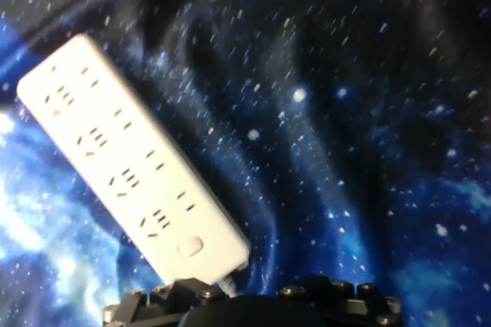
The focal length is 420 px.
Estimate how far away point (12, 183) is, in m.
0.378
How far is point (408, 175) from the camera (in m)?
0.363
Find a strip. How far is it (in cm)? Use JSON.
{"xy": [125, 158], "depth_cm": 34.4}
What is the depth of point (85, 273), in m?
0.383
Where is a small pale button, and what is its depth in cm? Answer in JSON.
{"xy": [190, 247], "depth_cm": 34.7}
